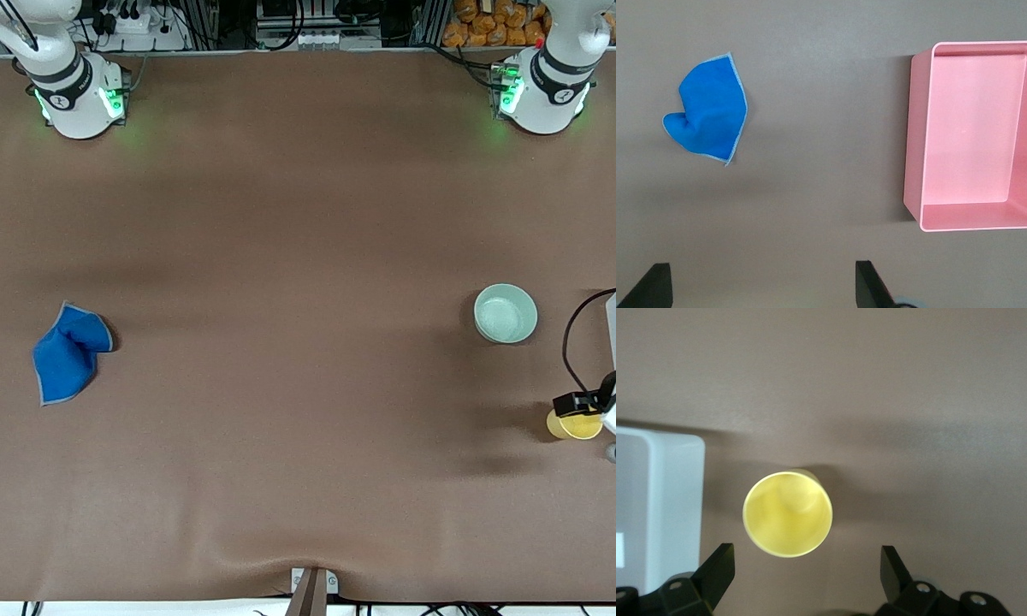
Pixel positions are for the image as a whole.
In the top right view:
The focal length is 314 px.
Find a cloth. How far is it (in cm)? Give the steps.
Position in the image: (710, 117)
Edge pixels: (693, 152), (728, 53)
Apparent span = √((728 - 693)² + (152 - 53)²) = 105 px
Real span ≈ 19.6 cm
Distance = focal length × real span / apparent span = 314 × 19.6 / 105 = 58.6 cm
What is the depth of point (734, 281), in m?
0.679
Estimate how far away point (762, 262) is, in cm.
67.1
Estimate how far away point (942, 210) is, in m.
0.625
